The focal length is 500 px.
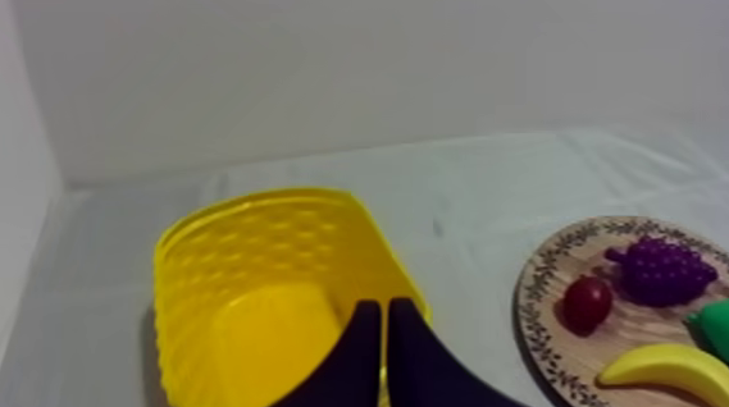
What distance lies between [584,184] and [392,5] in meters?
0.364

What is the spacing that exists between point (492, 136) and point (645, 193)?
0.256 meters

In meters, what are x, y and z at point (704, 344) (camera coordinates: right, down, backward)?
(0.354, 0.146, -0.412)

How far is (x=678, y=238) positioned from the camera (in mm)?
531

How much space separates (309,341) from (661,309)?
37.5 centimetres

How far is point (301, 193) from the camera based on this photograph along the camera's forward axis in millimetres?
467

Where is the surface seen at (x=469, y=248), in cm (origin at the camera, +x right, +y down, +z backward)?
(11.9, 5.2, -55.5)

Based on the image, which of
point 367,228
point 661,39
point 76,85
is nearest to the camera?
point 367,228

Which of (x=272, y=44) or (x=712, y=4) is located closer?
(x=272, y=44)

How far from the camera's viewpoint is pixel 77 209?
0.640 m

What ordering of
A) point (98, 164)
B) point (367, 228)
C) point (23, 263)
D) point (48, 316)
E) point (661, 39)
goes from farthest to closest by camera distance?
1. point (661, 39)
2. point (98, 164)
3. point (23, 263)
4. point (48, 316)
5. point (367, 228)

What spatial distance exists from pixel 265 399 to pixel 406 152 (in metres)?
0.430

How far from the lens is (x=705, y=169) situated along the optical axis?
675 mm

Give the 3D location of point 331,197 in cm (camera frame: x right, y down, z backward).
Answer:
(-3.1, -0.5, -46.7)

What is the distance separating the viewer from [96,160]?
665 millimetres

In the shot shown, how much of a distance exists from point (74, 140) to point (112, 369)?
380 millimetres

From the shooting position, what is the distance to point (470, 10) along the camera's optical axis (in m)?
0.655

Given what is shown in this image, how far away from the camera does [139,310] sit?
0.490m

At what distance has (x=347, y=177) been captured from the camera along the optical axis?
0.676 m

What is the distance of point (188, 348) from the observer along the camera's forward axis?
386 mm

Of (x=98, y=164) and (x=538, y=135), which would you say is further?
(x=538, y=135)

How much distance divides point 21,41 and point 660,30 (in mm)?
1007

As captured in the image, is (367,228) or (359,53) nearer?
(367,228)
